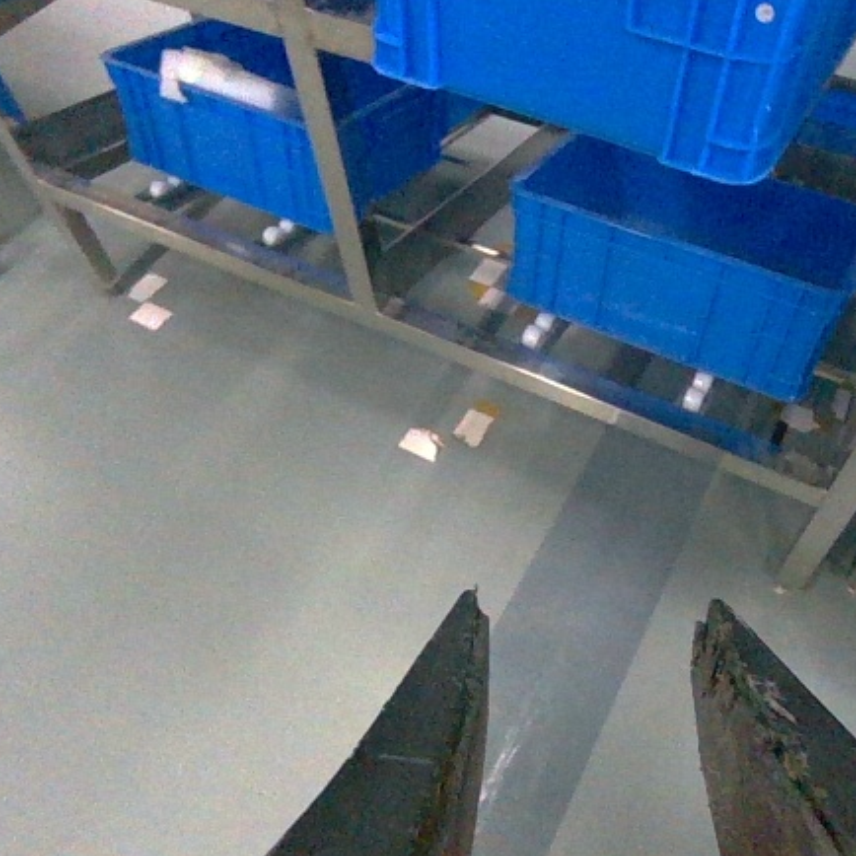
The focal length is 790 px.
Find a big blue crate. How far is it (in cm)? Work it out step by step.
Location: (730, 281)
Edges: (513, 193), (840, 310)
Size in the image = √((840 − 513)² + (310 − 193)²) = 347 px
Physical size ≈ 40.8 cm
Distance from the camera = focal length × physical size ÷ size in the image = 790 × 40.8 ÷ 347 = 92.9 cm
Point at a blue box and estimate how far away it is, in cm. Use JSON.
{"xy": [687, 58], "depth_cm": 48.0}
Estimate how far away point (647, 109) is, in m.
0.520
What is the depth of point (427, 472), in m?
1.226
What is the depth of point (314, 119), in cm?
84.4
